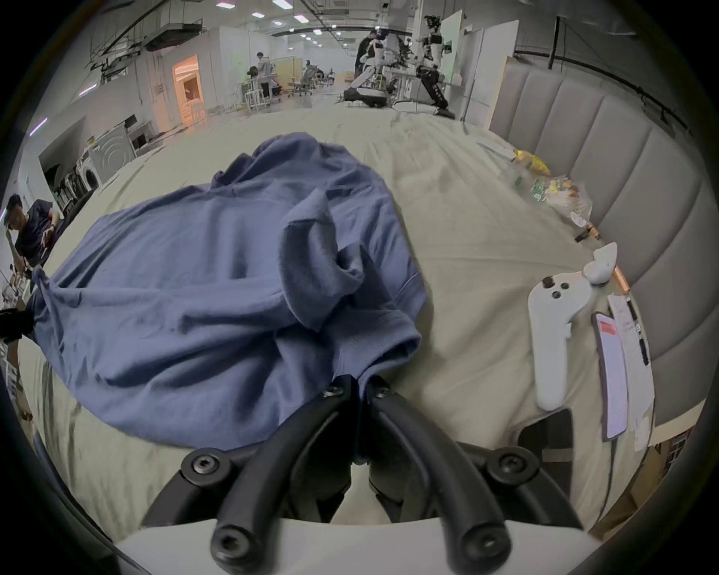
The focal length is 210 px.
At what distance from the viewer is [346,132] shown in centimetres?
38.3

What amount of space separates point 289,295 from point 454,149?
464 millimetres

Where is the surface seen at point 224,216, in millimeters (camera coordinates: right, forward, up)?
(-150, 195, 79)

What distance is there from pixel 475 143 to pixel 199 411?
2.315 ft

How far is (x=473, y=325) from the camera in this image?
0.495 ft

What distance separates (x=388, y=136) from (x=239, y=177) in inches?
12.86

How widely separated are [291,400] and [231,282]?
100mm

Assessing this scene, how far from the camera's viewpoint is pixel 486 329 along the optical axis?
0.491ft

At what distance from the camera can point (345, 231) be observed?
7.31 inches

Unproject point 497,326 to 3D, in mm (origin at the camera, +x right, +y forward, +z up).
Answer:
(114, 151, -32)

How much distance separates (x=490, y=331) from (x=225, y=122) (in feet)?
3.50

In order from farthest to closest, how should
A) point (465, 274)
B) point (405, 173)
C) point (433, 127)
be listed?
point (433, 127) → point (405, 173) → point (465, 274)

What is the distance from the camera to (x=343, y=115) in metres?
0.50

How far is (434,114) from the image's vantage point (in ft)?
5.48

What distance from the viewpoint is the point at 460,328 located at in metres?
0.15

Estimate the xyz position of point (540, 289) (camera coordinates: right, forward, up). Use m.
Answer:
(0.176, 0.159, -0.002)

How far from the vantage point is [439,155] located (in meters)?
0.33

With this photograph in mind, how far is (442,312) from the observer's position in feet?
0.51

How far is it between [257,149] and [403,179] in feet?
0.70

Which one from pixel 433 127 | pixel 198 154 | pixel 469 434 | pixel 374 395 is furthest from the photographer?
pixel 433 127

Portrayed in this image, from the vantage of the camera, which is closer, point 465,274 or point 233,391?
point 233,391

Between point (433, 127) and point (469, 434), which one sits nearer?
point (469, 434)
